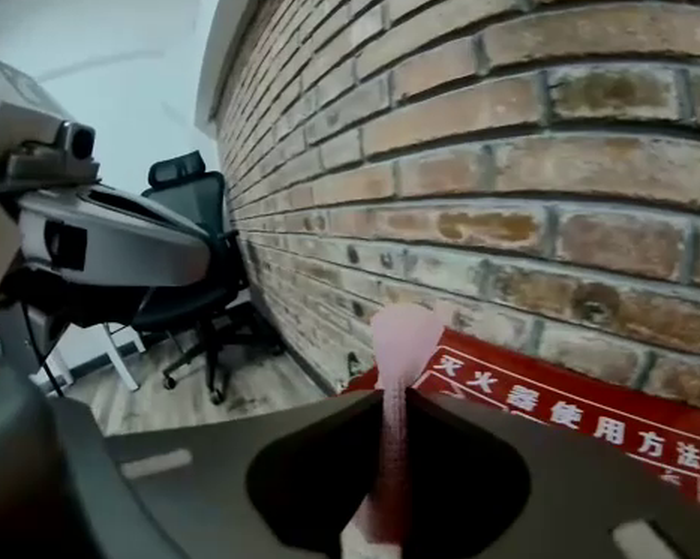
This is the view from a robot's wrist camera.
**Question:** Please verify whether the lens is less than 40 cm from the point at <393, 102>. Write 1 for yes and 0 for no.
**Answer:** 1

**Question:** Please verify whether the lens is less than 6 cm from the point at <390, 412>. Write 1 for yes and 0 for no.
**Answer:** 0

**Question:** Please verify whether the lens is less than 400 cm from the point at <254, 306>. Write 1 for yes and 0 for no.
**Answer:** 1

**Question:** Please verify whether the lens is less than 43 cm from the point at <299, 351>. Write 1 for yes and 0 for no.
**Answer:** 0

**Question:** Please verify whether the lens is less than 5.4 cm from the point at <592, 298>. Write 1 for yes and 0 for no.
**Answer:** 0

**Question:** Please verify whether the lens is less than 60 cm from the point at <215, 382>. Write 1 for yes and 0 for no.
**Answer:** 0

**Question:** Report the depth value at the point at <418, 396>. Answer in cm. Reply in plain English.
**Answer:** The point at <418, 396> appears at a camera distance of 8.5 cm.

